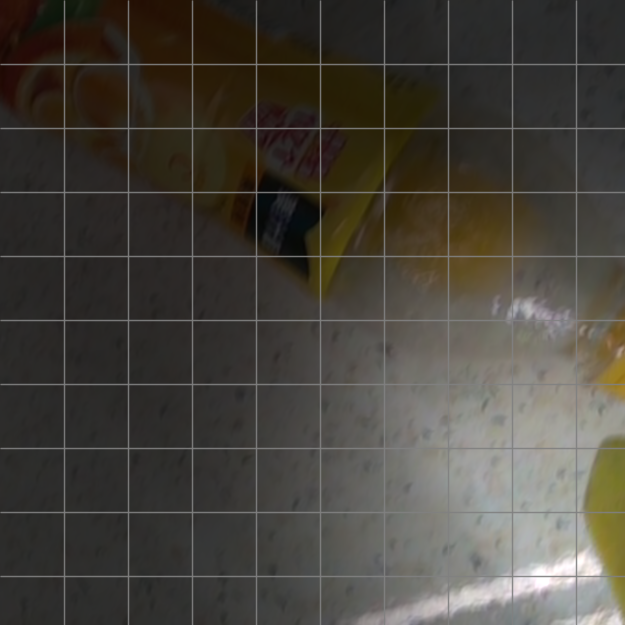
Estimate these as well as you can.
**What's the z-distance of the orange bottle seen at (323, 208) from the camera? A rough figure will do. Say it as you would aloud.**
seventeen centimetres

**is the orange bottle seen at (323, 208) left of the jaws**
no

